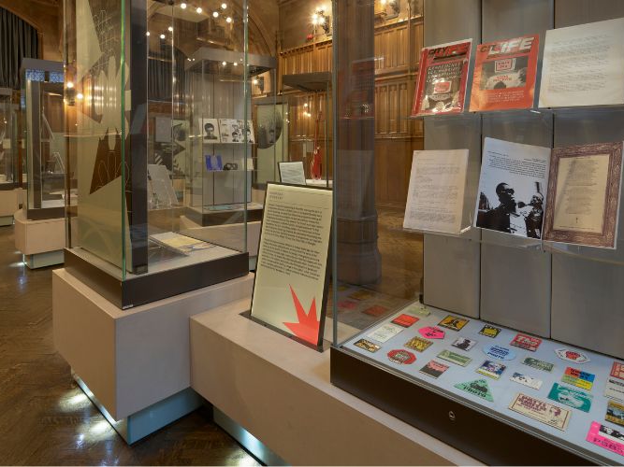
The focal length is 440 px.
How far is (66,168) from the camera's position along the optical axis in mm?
2665

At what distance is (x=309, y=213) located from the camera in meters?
1.91

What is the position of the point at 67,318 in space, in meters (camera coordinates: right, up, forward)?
(-1.32, -0.46, 2.37)

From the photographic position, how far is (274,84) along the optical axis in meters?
7.31

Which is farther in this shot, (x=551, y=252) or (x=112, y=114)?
(x=112, y=114)

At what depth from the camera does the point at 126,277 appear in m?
1.99

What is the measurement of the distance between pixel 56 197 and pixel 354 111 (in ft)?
17.7

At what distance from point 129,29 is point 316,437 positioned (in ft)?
5.99

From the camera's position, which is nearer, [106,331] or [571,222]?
[571,222]

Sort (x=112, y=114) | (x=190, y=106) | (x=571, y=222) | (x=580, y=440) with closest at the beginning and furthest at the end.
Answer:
(x=580, y=440), (x=571, y=222), (x=112, y=114), (x=190, y=106)

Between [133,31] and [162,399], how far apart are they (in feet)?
5.55

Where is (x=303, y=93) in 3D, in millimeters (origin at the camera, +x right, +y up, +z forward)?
(-176, 2871, 9053)

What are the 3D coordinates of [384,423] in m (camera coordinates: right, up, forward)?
(0.21, -0.54, 1.25)

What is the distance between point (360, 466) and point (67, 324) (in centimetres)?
181

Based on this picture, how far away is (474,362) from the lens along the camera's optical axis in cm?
131

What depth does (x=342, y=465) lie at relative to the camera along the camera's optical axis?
1.39 meters

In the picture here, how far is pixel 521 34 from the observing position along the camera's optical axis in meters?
1.35

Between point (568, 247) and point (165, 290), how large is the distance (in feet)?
5.55

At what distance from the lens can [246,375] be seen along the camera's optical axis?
1.78m

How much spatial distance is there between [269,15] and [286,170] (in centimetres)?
691

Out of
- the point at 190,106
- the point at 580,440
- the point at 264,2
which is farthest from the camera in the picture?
the point at 264,2

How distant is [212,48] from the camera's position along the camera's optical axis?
8.72 feet

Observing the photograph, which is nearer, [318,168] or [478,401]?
[478,401]
